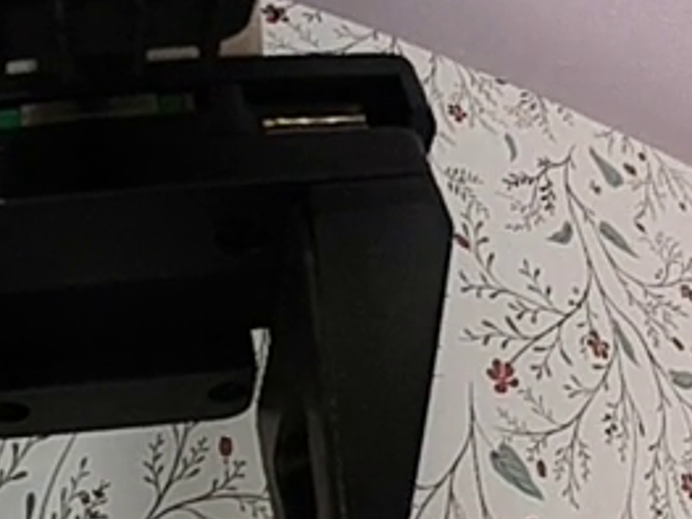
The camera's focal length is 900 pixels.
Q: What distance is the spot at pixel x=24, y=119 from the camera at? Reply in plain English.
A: Relative to the camera, the spot at pixel x=24, y=119 sits at a depth of 11.7cm.
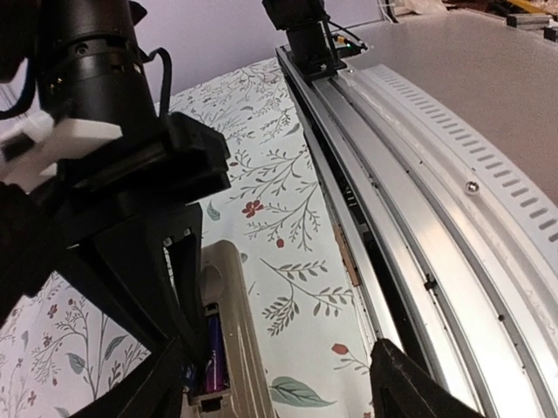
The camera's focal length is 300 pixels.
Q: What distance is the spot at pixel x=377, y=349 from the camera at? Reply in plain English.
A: Relative to the camera, the spot at pixel x=377, y=349 sits at a depth of 8.8cm.
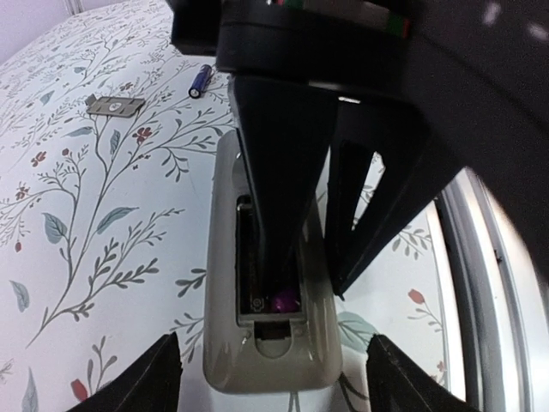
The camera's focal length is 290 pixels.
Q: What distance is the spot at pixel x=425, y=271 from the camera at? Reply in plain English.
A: Relative to the camera, the spot at pixel x=425, y=271 sits at a depth of 12.4cm.
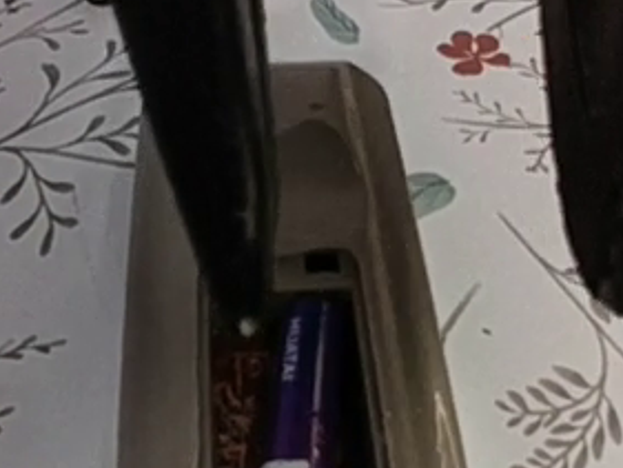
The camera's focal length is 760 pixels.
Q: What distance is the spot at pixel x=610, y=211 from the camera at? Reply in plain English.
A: Relative to the camera, the spot at pixel x=610, y=211 sits at a depth of 6.4cm.
